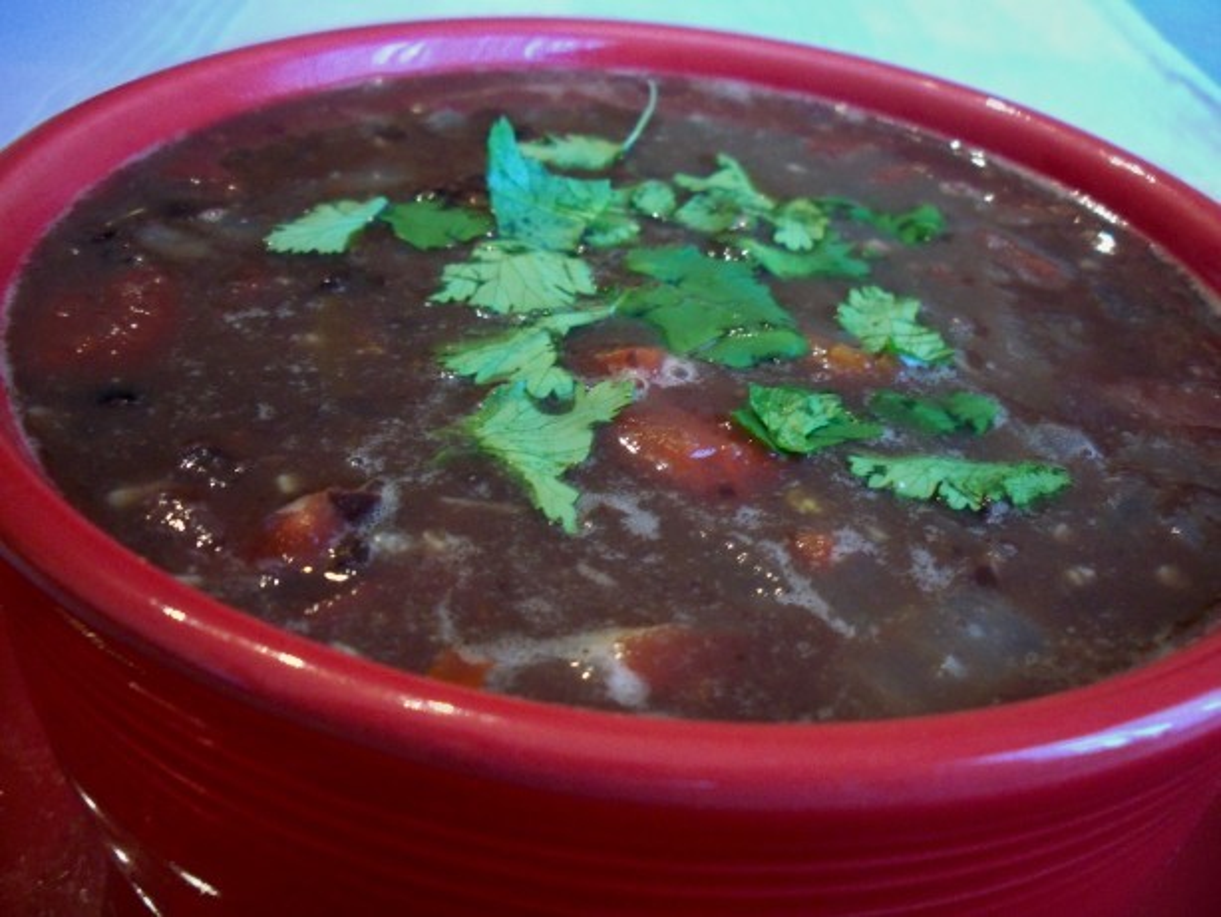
1. What's the depth to the diced tomato near [693, 450]? Use cm.
around 17.3 cm
